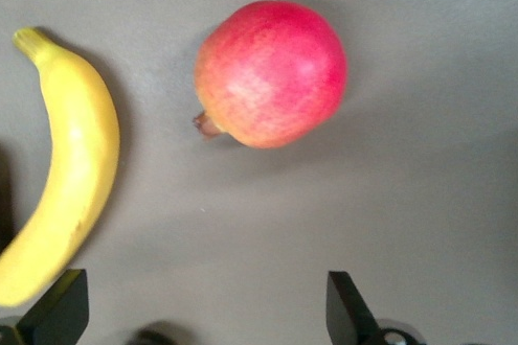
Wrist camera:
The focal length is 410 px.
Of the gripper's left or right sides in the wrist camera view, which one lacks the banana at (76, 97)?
right

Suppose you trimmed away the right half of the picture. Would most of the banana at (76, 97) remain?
yes

